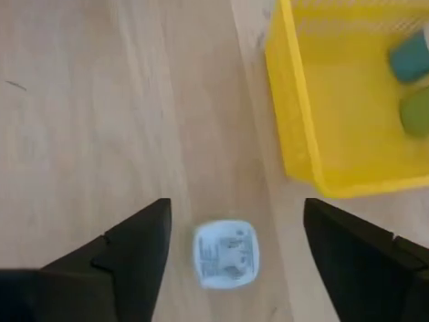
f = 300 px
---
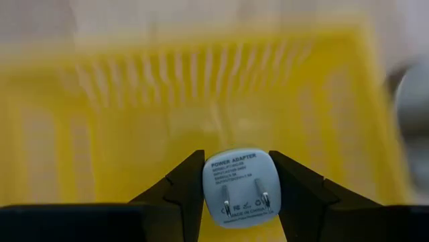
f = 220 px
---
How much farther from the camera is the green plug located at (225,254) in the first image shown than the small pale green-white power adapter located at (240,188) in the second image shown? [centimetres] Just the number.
7.2
